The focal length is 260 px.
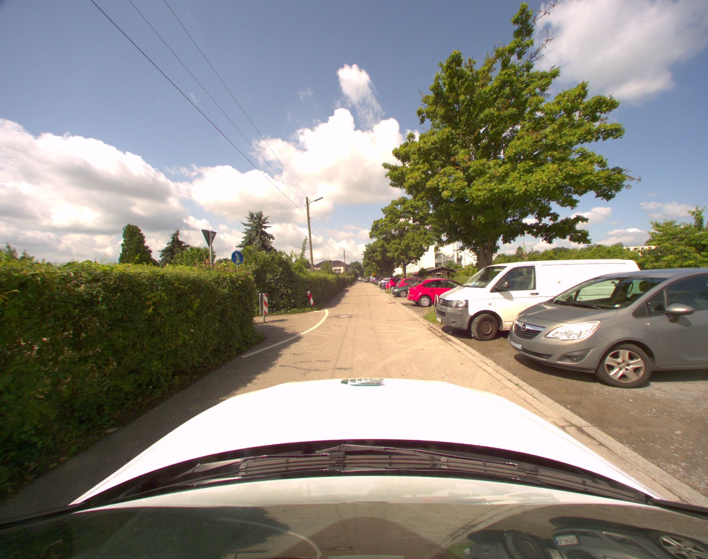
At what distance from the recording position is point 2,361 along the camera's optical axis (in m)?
1.99

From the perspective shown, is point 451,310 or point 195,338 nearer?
point 195,338

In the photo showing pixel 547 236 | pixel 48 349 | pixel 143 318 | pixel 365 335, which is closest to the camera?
pixel 48 349

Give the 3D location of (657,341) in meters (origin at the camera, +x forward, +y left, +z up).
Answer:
(3.58, -4.03, -0.85)

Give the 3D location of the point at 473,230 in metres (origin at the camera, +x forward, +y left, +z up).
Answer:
(8.86, -3.83, 1.58)

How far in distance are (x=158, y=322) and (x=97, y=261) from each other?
1019 millimetres

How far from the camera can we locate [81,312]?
2.63 metres

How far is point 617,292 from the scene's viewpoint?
513 centimetres

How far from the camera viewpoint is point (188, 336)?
3936 millimetres

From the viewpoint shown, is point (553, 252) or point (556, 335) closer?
point (556, 335)

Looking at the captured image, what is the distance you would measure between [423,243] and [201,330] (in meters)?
21.8

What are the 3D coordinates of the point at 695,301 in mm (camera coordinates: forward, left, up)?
(3869, -4913, -342)

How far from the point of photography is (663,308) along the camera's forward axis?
359 centimetres

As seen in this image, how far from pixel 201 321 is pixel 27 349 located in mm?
2166

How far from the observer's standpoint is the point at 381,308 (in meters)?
13.6

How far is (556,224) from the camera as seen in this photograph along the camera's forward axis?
9257 millimetres

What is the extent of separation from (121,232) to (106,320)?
5844cm

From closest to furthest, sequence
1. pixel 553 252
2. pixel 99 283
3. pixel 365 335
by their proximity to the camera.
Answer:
1. pixel 99 283
2. pixel 365 335
3. pixel 553 252

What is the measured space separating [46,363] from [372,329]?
6552mm

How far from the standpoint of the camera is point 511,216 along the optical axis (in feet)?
27.7

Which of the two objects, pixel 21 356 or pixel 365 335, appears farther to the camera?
pixel 365 335

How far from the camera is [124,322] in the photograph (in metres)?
3.07

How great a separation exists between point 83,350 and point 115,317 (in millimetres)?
401
